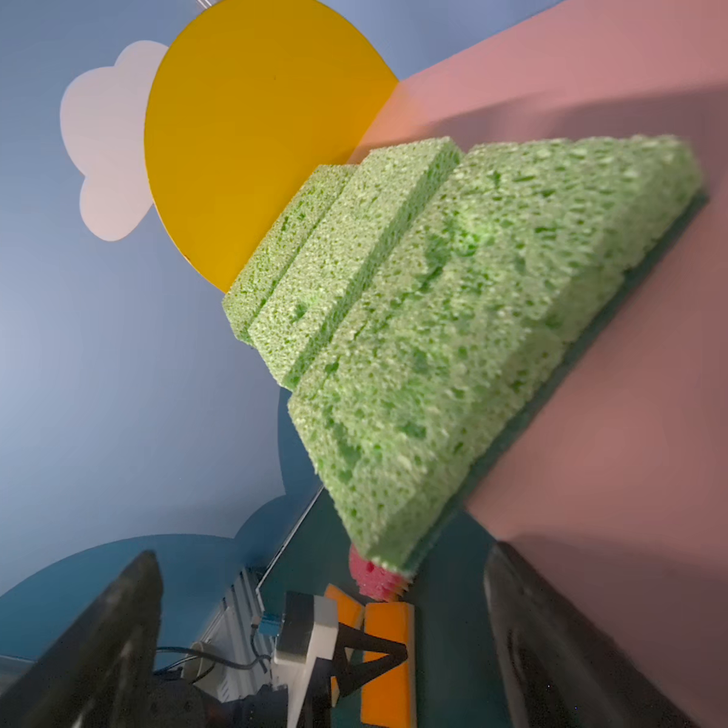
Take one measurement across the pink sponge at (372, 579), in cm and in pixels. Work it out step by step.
Real size ≈ 7.9 cm
Opposite edges: (349, 565), (400, 596)
Size in the image = √((400 − 349)² + (596 − 565)²) = 60 px
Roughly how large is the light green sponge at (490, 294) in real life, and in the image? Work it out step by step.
Real size ≈ 11.4 cm
Opposite edges: (334, 500), (609, 139)
Size in the image = √((609 − 334)² + (500 − 139)²) = 454 px
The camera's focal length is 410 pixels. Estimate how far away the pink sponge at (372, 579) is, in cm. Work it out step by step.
Depth = focal length × real size ÷ size in the image = 410 × 7.9 ÷ 60 = 54.0 cm
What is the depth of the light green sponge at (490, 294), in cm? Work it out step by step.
Depth = focal length × real size ÷ size in the image = 410 × 11.4 ÷ 454 = 10.3 cm
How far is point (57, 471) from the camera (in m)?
0.669
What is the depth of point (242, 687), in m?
0.686
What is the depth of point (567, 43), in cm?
17.0
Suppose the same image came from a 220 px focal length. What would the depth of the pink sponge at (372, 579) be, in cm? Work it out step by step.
Depth = focal length × real size ÷ size in the image = 220 × 7.9 ÷ 60 = 29.0 cm
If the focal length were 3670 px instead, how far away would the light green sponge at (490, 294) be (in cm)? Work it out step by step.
Depth = focal length × real size ÷ size in the image = 3670 × 11.4 ÷ 454 = 92.2 cm
